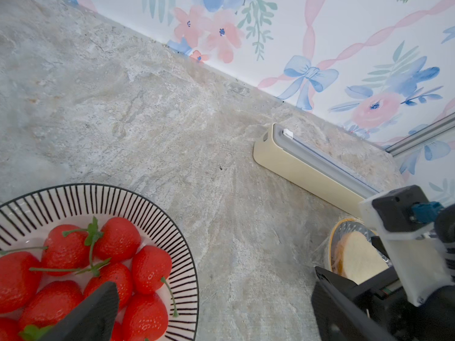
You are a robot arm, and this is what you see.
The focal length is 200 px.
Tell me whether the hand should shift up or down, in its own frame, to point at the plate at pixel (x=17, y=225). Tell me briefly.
The gripper should go down.
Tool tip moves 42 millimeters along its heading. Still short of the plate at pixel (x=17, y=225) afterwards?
yes
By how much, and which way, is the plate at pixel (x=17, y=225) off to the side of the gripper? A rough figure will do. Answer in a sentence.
The lateral shift required before the jaws line up with the plate at pixel (x=17, y=225) is 17 centimeters to the left.
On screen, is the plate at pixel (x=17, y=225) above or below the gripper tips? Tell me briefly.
The plate at pixel (x=17, y=225) appears above the gripper tips in the picture.
